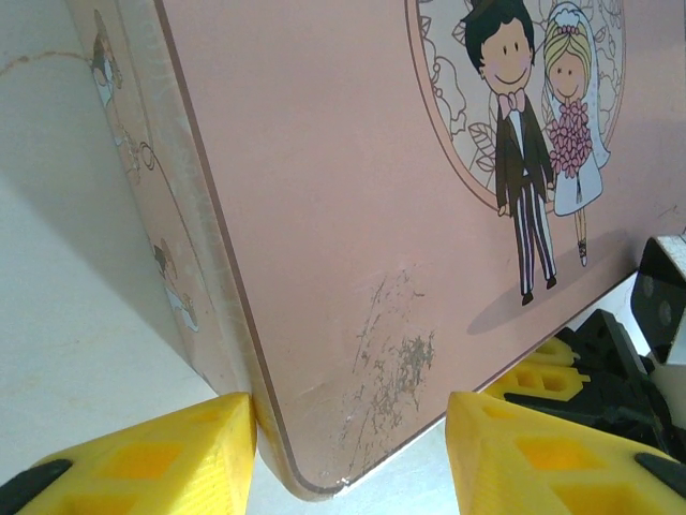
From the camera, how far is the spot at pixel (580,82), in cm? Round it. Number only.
15
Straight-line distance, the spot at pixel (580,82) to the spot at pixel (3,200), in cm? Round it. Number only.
19
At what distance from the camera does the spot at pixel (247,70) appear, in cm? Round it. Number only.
8
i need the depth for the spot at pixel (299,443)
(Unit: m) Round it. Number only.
0.09
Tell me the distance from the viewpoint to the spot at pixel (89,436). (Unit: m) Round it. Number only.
0.14
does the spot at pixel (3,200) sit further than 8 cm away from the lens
yes
